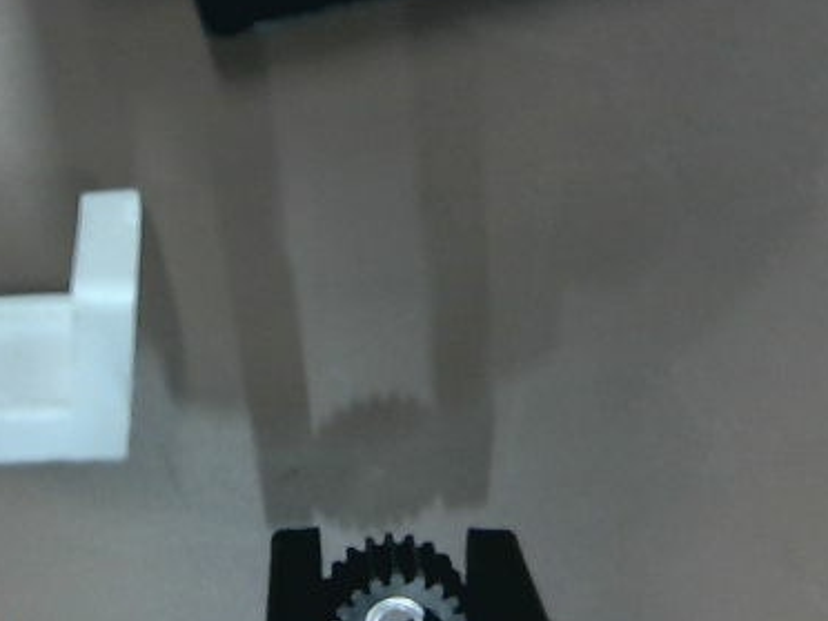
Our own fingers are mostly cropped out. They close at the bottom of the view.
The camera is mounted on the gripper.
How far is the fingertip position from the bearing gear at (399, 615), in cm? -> It measures 0.8 centimeters.
